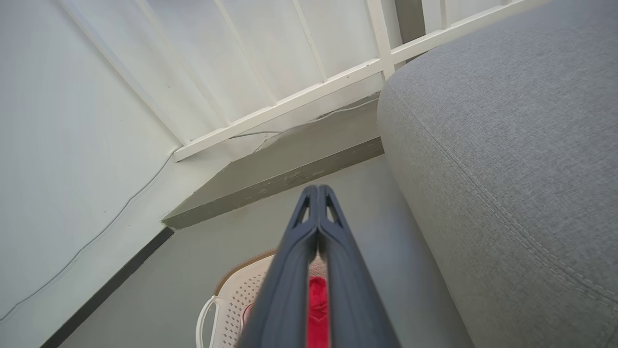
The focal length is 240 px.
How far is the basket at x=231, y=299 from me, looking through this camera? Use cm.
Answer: 52 centimetres
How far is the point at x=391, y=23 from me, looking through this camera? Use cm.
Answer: 93 centimetres
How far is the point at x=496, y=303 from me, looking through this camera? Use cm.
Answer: 21 centimetres
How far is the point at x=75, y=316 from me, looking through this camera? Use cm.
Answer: 81 centimetres
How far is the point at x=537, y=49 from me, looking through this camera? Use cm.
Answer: 29 centimetres
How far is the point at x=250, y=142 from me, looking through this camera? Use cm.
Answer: 116 centimetres
